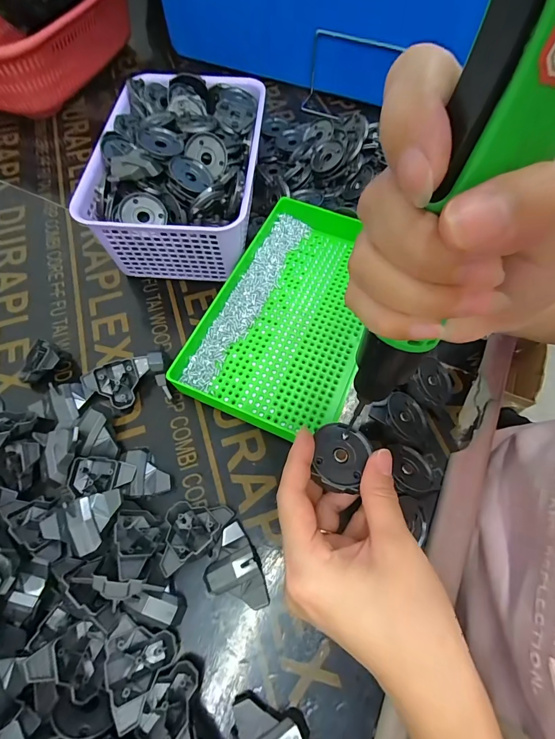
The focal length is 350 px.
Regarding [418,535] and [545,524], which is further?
[418,535]

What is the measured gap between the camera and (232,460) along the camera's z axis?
305mm

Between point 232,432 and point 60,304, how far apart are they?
23.7cm

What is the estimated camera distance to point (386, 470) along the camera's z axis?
0.214 m

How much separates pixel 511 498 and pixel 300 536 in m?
0.182

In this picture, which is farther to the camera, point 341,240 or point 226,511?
point 341,240

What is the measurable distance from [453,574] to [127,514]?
250mm

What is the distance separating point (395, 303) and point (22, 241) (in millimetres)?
462

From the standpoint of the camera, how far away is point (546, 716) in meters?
0.178

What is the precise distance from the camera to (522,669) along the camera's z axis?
0.200 meters

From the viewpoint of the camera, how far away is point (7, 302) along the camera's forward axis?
1.230 ft

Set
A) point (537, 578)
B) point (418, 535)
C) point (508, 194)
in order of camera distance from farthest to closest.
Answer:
1. point (418, 535)
2. point (537, 578)
3. point (508, 194)

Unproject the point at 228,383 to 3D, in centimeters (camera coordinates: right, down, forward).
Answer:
(-4.6, 1.3, 32.3)

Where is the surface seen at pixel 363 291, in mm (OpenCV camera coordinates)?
(35, -31, 140)

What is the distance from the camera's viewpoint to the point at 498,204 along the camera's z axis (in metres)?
0.095

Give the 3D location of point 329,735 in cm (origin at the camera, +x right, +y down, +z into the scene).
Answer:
(3.4, 24.2, 23.0)

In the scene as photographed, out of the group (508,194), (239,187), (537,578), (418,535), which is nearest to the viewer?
(508,194)

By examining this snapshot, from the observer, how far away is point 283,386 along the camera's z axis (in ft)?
1.050

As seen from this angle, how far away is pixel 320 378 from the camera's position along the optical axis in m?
0.323

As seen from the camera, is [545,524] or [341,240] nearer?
[545,524]

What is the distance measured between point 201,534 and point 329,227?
1.096ft

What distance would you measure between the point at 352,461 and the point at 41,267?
15.77 inches

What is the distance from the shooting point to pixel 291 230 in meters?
0.393
